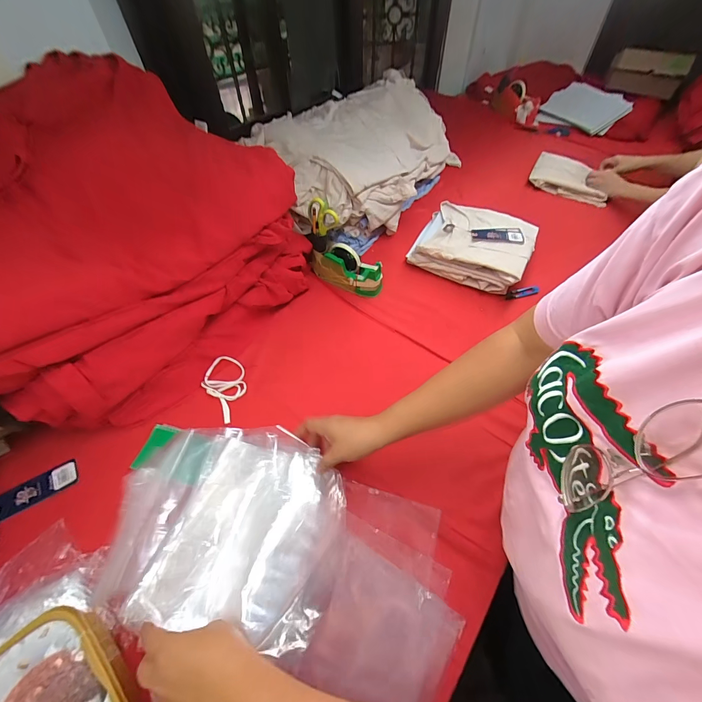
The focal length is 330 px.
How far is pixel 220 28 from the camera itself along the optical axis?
1.203 m

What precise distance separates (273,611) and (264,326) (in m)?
0.494

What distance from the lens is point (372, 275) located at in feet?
2.502

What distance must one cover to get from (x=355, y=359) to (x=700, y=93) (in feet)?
5.725

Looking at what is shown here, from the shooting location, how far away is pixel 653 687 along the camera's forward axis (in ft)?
0.580

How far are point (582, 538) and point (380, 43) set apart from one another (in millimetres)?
2244

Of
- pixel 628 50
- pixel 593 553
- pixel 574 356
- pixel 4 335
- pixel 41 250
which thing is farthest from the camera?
pixel 628 50

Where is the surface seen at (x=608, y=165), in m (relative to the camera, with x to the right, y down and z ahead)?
(0.914, -0.659, 1.153)

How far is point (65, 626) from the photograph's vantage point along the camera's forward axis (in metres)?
0.369

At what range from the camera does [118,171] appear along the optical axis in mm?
538

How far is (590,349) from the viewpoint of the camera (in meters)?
0.260

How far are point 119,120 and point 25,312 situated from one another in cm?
35.3

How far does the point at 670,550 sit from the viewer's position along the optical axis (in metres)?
0.182

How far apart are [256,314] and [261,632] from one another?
53.0cm

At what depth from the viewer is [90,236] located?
0.515 metres

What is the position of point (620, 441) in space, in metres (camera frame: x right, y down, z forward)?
(0.186, 0.062, 0.224)

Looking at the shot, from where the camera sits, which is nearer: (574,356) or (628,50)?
(574,356)

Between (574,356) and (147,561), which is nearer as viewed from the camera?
(574,356)

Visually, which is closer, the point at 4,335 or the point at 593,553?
the point at 593,553

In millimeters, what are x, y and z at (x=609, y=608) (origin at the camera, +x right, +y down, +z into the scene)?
(155, 154, 195)

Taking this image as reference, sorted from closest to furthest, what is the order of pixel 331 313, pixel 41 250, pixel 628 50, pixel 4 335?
pixel 4 335 → pixel 41 250 → pixel 331 313 → pixel 628 50

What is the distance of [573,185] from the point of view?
3.632 feet

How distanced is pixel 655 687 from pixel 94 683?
50.2 centimetres
